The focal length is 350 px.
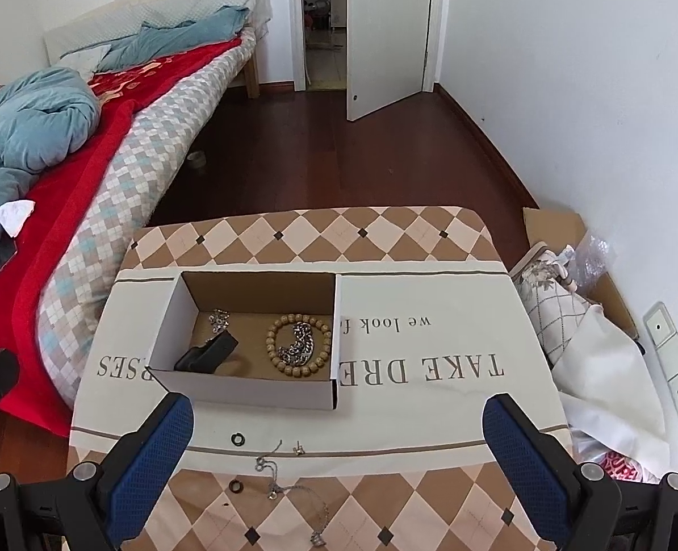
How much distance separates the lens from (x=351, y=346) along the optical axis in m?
0.384

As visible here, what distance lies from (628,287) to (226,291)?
96.9 centimetres

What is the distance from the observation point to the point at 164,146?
0.735 m

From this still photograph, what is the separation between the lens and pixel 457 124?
1.816 m

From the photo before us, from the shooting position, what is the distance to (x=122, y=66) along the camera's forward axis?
1.393 meters

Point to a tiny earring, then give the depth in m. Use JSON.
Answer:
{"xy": [298, 447], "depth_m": 0.307}

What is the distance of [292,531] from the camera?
0.251 meters

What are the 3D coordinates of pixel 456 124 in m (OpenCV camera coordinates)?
(0.671, -0.877, 1.806)

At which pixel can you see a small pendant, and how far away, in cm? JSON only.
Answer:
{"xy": [318, 538], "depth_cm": 24.6}

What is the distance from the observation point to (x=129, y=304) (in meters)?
0.420

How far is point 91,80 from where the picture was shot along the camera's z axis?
136.6 centimetres

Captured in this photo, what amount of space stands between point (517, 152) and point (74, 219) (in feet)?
4.976

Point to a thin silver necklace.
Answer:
[275,486]

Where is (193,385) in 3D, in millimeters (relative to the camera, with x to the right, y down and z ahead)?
(-140, 104, 303)

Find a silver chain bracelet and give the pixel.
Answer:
(301, 345)

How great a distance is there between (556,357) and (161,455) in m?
0.810

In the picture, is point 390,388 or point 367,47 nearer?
point 390,388

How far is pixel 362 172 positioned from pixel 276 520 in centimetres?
134.8

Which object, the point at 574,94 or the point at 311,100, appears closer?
the point at 574,94

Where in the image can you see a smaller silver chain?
(219, 320)

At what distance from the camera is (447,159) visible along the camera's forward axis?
152.2 cm

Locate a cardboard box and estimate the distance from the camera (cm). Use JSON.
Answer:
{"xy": [249, 342], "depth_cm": 38.5}

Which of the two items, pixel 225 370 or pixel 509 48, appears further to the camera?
pixel 509 48
